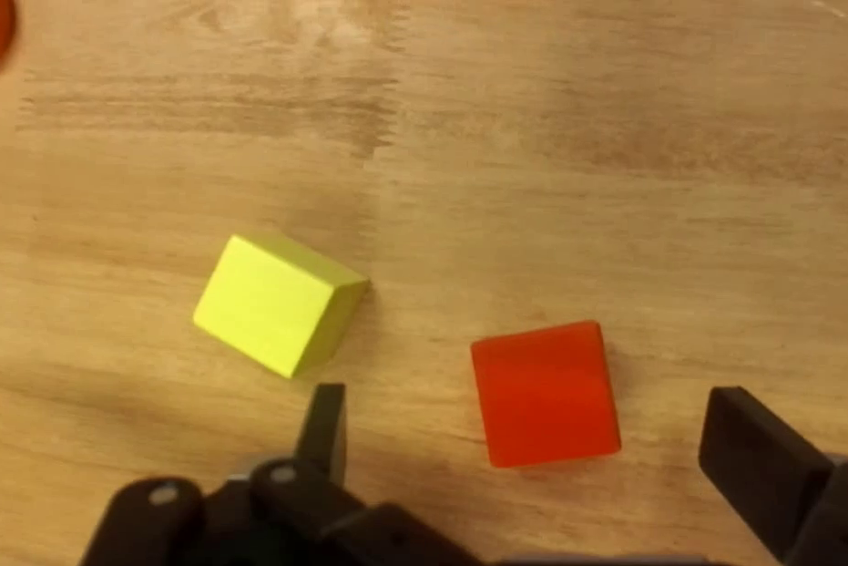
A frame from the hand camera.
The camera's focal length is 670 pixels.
How far is the red block at column 543, row 375 located from the yellow cube at column 280, row 299? No need to be exact. Answer in a sentence.
Measured point to point, the red block at column 543, row 375 and the yellow cube at column 280, row 299 are 73 mm apart.
Please work out how wide the red block is. No need to be exact. Answer in a sentence.
Measured across, the red block comes to 32 mm.
The red block is how far from the camera? No need to be exact. Answer in a sentence.
Measured from the camera, the red block is 165 mm away.
